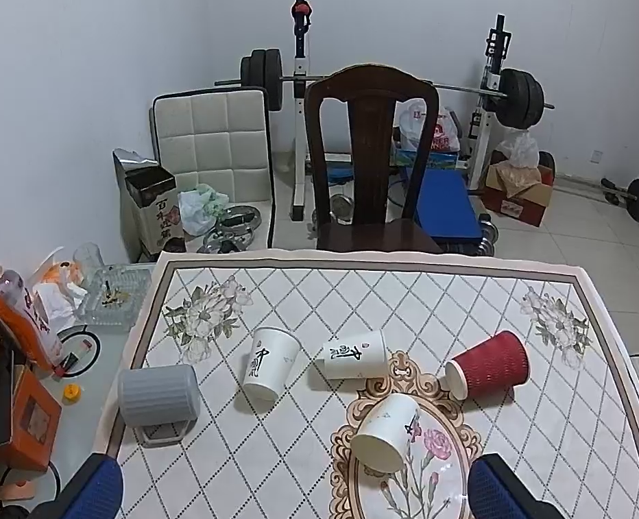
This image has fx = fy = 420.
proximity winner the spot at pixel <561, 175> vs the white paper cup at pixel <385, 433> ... white paper cup at pixel <385, 433>
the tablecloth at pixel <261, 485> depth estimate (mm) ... 481
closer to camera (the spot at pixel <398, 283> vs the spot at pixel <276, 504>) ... spot at pixel <276, 504>
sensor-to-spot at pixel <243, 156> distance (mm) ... 1451
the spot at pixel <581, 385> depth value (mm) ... 600
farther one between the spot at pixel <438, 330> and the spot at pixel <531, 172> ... spot at pixel <531, 172>
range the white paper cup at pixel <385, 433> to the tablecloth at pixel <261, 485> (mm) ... 176
